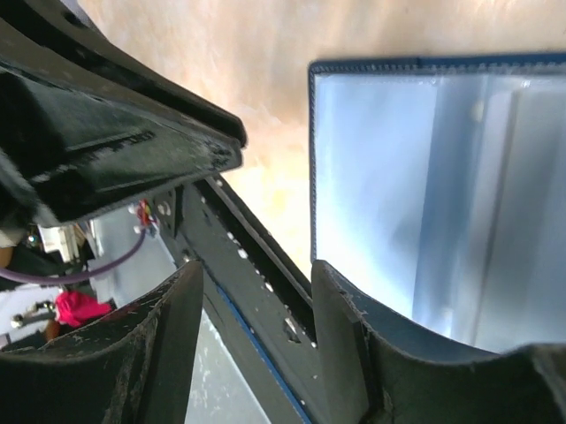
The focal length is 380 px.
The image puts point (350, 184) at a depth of 159mm.
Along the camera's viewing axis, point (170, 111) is 139mm out.
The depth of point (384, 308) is 96mm.
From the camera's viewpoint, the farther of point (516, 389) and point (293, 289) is point (293, 289).
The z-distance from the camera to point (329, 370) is 113mm.
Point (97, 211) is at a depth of 158mm.
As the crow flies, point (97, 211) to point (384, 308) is 123mm.
